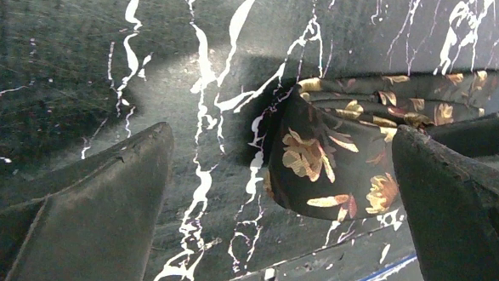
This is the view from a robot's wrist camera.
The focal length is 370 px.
Input: Fingertips to the floral cloth at (x=330, y=180), what's the distance?
[A] 5 centimeters
[B] 3 centimeters
[C] 2 centimeters
Output: A
